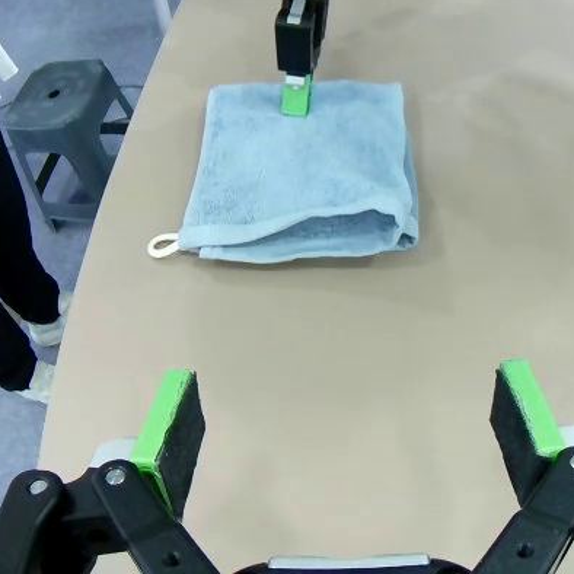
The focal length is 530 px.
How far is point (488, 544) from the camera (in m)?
0.282
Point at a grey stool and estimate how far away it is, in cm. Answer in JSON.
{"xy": [63, 115], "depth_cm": 116.0}
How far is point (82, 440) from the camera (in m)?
0.315
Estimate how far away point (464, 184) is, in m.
0.435
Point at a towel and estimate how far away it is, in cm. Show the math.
Location: (306, 174)
Opposite edges: (196, 176), (413, 167)
Apparent size = sqrt((413 - 196)**2 + (176 - 167)**2) = 217 px
Real size ~ 18.3 cm
Distance = focal length * real size / apparent size = 530 * 18.3 / 217 = 44.7 cm
